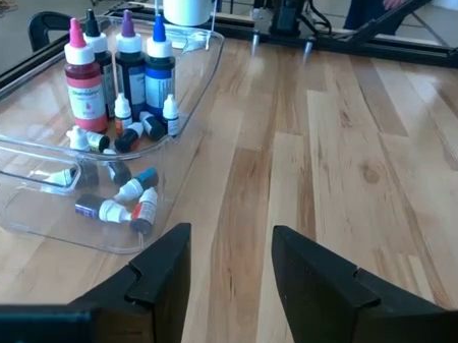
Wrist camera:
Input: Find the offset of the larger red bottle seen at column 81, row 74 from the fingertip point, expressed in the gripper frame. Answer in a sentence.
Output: Seen from the gripper's frame, the fingertips reach the larger red bottle seen at column 81, row 74 by moving 14 cm left, 5 cm up and 25 cm forward.
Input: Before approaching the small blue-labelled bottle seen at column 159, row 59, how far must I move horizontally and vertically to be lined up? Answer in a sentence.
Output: In its own frame, the gripper should go toward the small blue-labelled bottle seen at column 159, row 59 by 6 cm left and 6 cm up.
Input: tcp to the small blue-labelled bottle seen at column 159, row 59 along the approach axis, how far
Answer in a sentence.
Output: Along the gripper's pointing direction, the small blue-labelled bottle seen at column 159, row 59 lies ahead of the fingertips by 28 cm.
